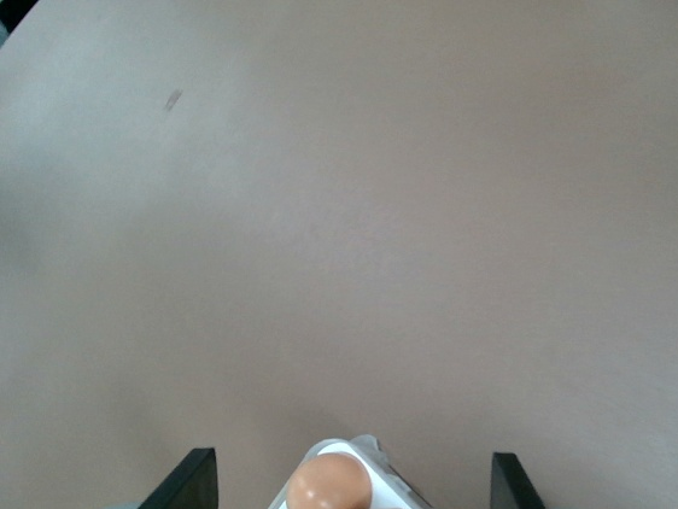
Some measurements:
Prompt: Give the fingertip-relative position of the egg located at (328, 489), gripper frame.
Options: 20 mm to the left, 52 mm up, 72 mm forward | 20 mm to the left, 52 mm down, 72 mm forward
Response: 20 mm to the left, 52 mm down, 72 mm forward

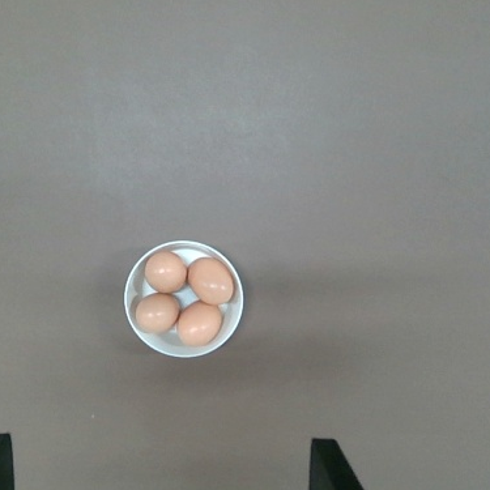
Prompt: Give the fingertip-relative position of the egg located at (209, 277), gripper frame.
Options: 24 mm to the left, 6 mm up, 343 mm forward | 24 mm to the right, 6 mm up, 343 mm forward
Response: 24 mm to the right, 6 mm up, 343 mm forward

